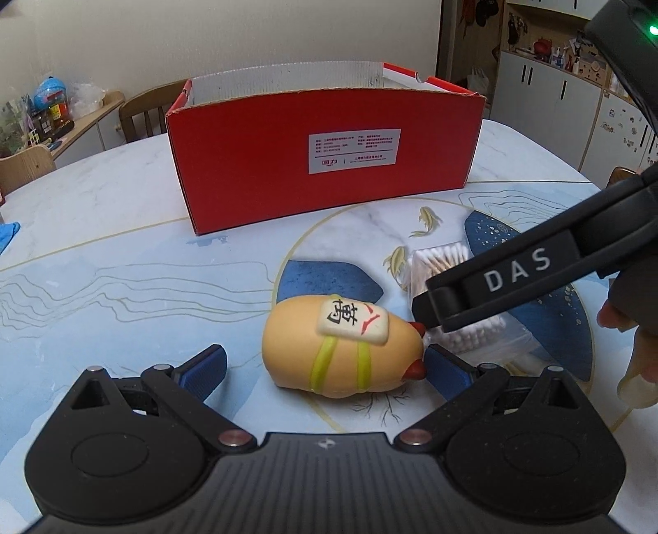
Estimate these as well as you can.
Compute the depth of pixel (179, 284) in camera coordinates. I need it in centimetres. 21 cm
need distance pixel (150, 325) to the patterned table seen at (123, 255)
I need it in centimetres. 10 cm
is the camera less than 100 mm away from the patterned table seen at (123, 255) No
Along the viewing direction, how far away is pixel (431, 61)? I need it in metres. 1.07 m
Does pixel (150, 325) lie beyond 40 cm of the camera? No
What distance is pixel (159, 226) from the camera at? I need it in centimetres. 26 cm
